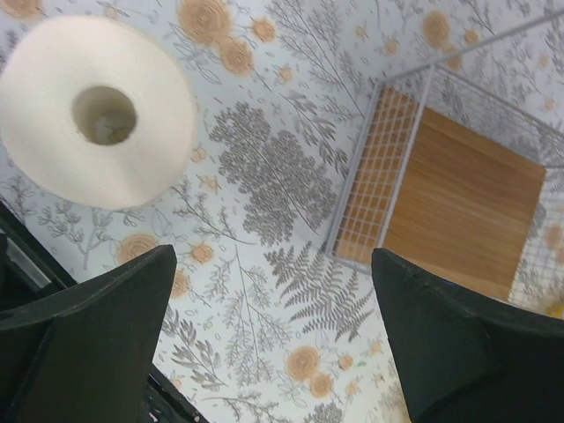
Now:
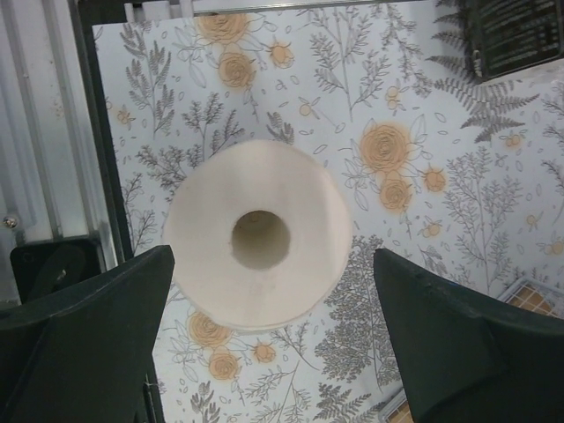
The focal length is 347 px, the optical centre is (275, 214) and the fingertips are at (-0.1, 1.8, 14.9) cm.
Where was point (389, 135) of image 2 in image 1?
[202, 5]
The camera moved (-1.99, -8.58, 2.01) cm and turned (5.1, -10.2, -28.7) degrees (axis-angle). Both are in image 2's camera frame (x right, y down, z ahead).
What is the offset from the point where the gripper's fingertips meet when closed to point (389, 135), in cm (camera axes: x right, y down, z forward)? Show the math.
In image 1: (202, 5)
Lens distortion: small
Corrected for the turn = (202, 5) rotated by (-5.1, 10.2, 28.7) degrees = (361, 49)
Shift in y = 49 - 135 = -86 px
Pixels from centre = 49 - 214 = -165 px
Depth = (focal length * move down - pixels from centre * move ahead) / shift = (347 * (-8.58) - (-165) * 2.01) / (-86) = (-2977.26 - (-331.65)) / (-86) = -2645.61 / (-86) = 30.8 cm
Right of the camera ~ 10.3 cm
Down from the camera ~ -7.1 cm
Offset = (right, down, depth) - fingertips = (10.3, -7.1, 30.8) - (-0.1, 1.8, 14.9) = (10.4, -8.9, 15.9) cm
Is that point where the fingertips would close? no
